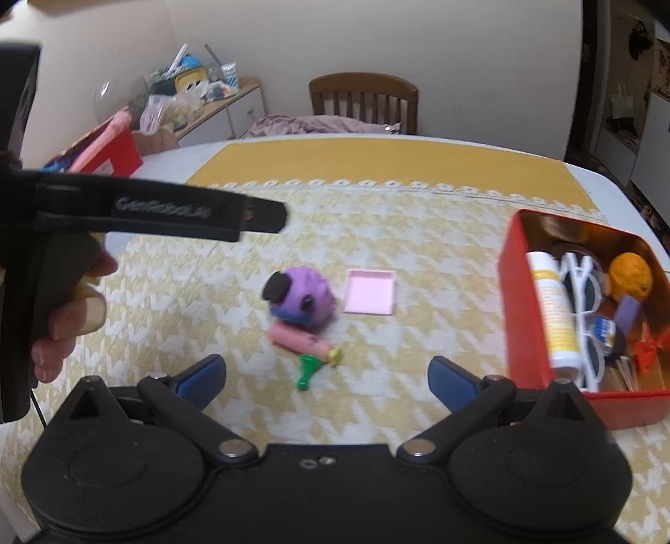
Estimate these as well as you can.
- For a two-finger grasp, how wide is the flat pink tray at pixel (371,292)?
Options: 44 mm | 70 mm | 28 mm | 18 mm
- 44 mm
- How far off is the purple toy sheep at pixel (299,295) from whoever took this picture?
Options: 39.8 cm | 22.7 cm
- 22.7 cm
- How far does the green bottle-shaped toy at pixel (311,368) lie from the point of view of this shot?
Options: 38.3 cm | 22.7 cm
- 22.7 cm
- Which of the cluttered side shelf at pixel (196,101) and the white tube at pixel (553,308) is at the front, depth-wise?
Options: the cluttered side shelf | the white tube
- the white tube
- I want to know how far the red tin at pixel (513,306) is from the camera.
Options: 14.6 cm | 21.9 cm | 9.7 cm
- 21.9 cm
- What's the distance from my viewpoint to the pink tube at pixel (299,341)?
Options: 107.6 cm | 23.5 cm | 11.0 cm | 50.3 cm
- 23.5 cm
